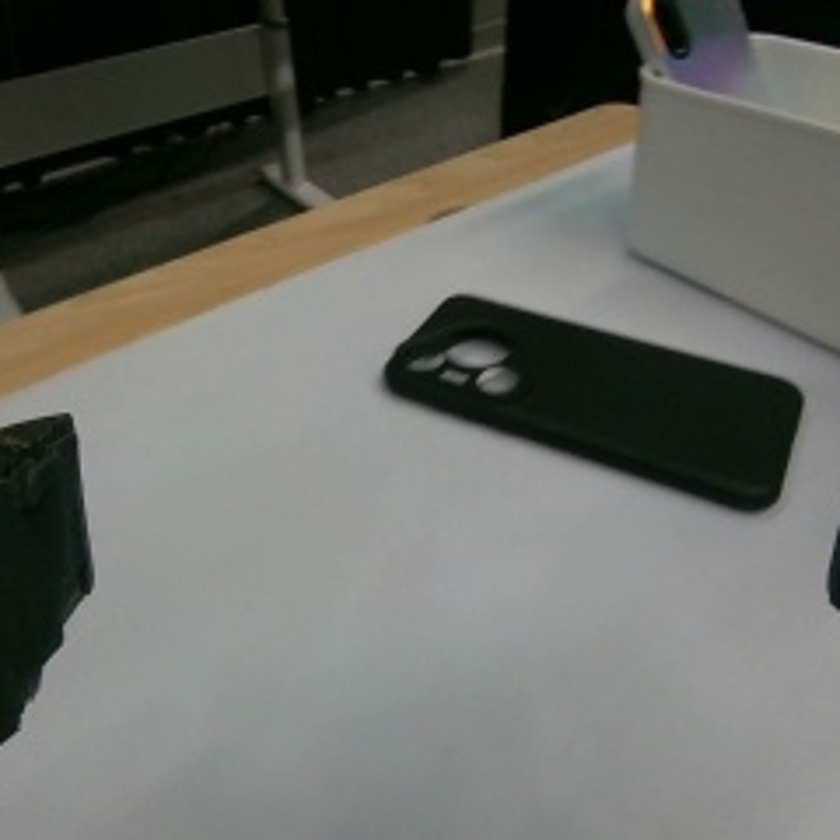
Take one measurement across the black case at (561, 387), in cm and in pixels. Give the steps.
Physical size: about 16.0 cm
Endpoints: (402, 342), (789, 452)
Size in the image = sqrt((789 - 402)^2 + (452 - 342)^2) = 402 px
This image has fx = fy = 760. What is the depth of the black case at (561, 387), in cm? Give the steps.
Depth = focal length * physical size / size in the image = 760 * 16.0 / 402 = 30.2 cm
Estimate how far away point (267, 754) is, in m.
0.212
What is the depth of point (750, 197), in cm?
33.3
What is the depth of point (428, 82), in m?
2.459
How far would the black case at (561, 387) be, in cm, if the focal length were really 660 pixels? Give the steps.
Depth = focal length * physical size / size in the image = 660 * 16.0 / 402 = 26.3 cm
